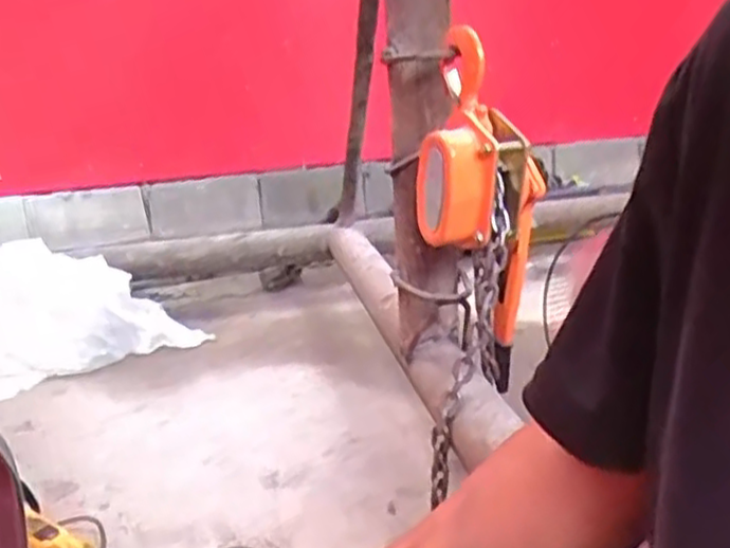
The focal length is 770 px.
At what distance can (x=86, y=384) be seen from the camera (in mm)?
2014

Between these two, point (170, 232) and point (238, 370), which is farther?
point (170, 232)

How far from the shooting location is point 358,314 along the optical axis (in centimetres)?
233.1

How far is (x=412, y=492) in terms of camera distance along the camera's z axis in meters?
1.369

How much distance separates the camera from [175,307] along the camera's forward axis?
247.2cm

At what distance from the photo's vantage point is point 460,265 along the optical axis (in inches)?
55.35

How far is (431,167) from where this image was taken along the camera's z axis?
115.7cm

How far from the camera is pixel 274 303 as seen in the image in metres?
2.599

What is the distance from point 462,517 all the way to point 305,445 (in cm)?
117.3

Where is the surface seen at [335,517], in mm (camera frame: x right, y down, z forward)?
(-52, 433, 1364)

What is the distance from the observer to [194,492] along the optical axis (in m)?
1.453

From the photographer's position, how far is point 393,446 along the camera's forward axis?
1.592 m

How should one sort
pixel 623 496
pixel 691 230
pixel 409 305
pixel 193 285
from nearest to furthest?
pixel 691 230
pixel 623 496
pixel 409 305
pixel 193 285

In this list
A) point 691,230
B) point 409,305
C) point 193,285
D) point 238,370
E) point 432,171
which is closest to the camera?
point 691,230

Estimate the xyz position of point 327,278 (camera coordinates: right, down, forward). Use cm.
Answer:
(-13.3, 1.7, 271.5)

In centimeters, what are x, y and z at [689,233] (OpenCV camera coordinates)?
(13.0, -1.6, 30.8)

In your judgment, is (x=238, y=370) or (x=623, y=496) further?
(x=238, y=370)

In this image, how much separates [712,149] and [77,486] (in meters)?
1.458

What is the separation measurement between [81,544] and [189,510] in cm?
22.3

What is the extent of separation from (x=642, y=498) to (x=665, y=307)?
0.552 ft

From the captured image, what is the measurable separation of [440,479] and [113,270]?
1219mm

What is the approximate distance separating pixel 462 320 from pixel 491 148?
41.1cm
